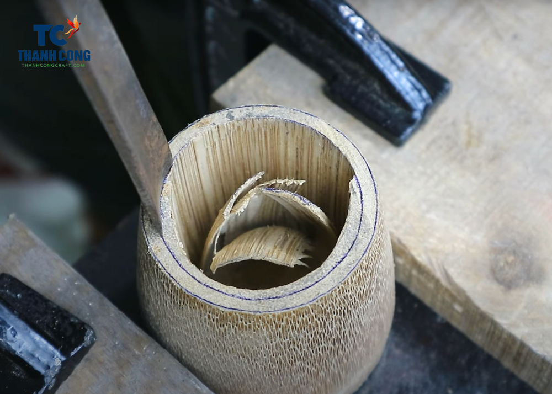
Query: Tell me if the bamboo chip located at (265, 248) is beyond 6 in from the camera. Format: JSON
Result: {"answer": true}
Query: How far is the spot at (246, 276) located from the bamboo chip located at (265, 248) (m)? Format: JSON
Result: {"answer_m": 0.03}
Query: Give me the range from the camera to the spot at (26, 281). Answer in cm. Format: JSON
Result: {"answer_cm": 39}
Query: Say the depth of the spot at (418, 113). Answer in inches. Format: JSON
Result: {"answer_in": 18}
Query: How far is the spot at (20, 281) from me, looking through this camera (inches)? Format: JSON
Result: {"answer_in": 15}
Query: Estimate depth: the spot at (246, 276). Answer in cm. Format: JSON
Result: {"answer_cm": 41}
